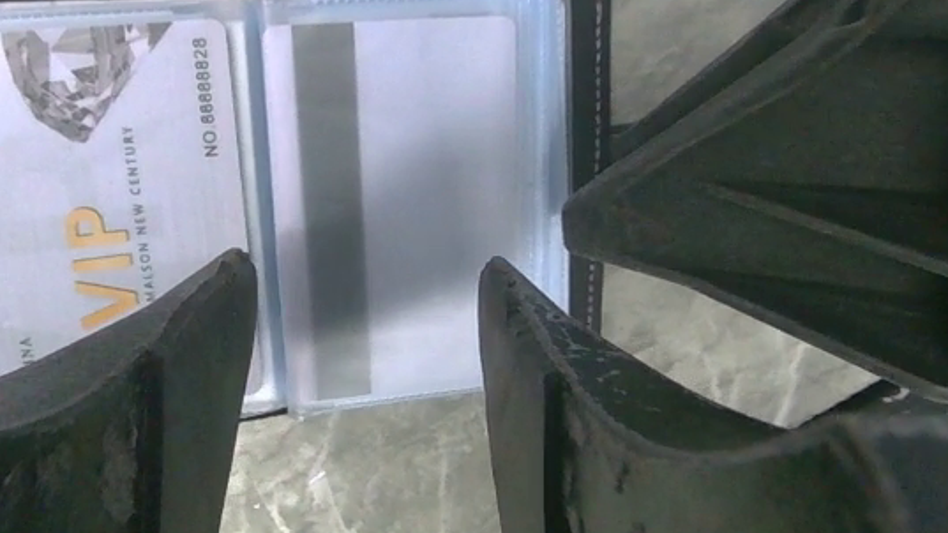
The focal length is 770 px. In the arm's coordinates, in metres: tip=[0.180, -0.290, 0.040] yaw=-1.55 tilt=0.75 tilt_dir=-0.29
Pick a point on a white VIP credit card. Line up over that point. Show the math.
White VIP credit card: pixel (83, 108)
Where the gripper would land: (341, 239)
Error right in the image ~ -0.052 m
Error up in the image ~ 0.030 m
Image right, in the arm's axes = (cos(yaw), sin(yaw)) = (cos(-1.55), sin(-1.55)) = (0.021, -1.000)
Image up, in the arm's axes = (-sin(yaw), cos(yaw)) = (1.000, 0.021)
Move = error right * image right + error up * image up = -0.052 * (0.021, -1.000) + 0.030 * (1.000, 0.021) = (0.029, 0.053) m
Target = tip + move = (0.180, -0.290) + (0.029, 0.053) = (0.209, -0.237) m
Distance to move = sqrt(0.029**2 + 0.053**2) = 0.060 m
Lined up before the move (within 0.02 m)? 0.060 >= 0.02, so no
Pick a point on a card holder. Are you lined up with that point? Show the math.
Card holder: pixel (339, 120)
Where the gripper would land: (341, 239)
Error right in the image ~ 0.000 m
Error up in the image ~ 0.027 m
Image right, in the arm's axes = (cos(yaw), sin(yaw)) = (cos(-1.55), sin(-1.55)) = (0.021, -1.000)
Image up, in the arm's axes = (-sin(yaw), cos(yaw)) = (1.000, 0.021)
Move = error right * image right + error up * image up = 0.000 * (0.021, -1.000) + 0.027 * (1.000, 0.021) = (0.027, 0.001) m
Target = tip + move = (0.180, -0.290) + (0.027, 0.001) = (0.207, -0.289) m
Distance to move = sqrt(0.027**2 + 0.001**2) = 0.027 m
Lined up (within 0.02 m)? 0.027 >= 0.02, so no
